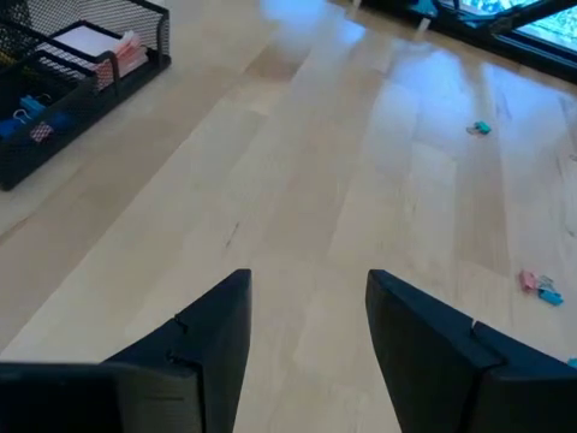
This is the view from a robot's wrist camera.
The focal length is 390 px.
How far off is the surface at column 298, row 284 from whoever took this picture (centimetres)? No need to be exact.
around 26cm
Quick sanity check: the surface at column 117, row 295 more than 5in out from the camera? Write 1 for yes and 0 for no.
1
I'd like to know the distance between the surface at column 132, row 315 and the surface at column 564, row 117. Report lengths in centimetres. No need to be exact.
around 56cm
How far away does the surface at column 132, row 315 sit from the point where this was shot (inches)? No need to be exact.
around 8in
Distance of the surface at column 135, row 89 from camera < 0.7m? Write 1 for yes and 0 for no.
1
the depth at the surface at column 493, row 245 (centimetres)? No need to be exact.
around 33cm
